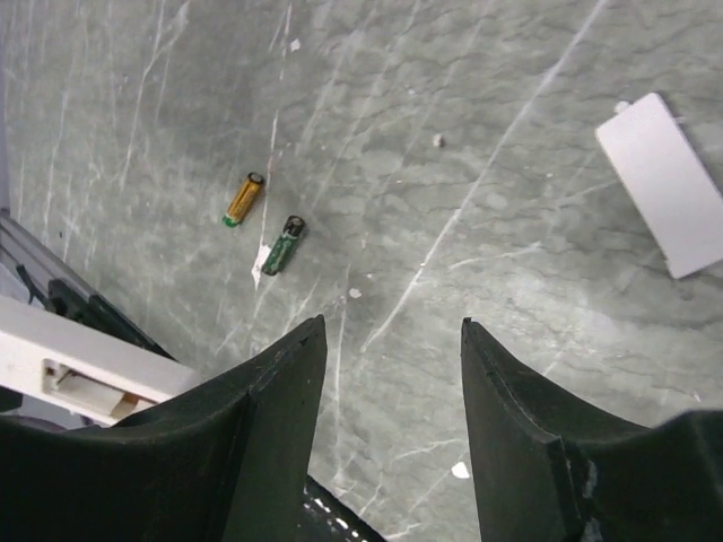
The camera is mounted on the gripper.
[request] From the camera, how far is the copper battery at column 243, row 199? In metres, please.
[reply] About 0.314 m from the camera.
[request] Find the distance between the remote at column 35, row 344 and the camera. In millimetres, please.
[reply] The camera is 214 mm from the remote at column 35, row 344.
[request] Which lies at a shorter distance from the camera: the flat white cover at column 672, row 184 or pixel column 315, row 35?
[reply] The flat white cover at column 672, row 184, it seems.
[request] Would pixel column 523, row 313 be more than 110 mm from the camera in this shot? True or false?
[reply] True
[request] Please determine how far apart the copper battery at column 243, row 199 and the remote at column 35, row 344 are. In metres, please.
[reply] Around 0.139 m, point to point.
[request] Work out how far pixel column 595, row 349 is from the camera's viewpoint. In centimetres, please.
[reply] Somewhere near 18.6 cm.
